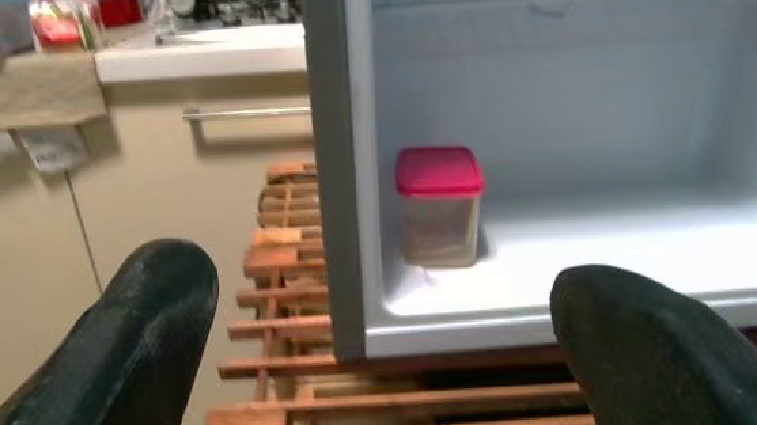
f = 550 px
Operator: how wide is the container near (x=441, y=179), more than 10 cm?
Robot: no
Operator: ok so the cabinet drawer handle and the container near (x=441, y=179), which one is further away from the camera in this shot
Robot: the cabinet drawer handle
